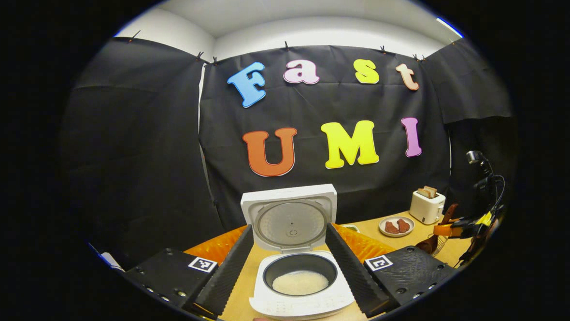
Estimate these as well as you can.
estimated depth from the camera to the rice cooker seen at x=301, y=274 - 37 cm.
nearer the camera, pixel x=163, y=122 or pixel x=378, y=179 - Pixel x=163, y=122.
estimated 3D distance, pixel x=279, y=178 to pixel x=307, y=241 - 54 cm.
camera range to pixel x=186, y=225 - 69 cm.
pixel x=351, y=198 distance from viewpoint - 85 cm.
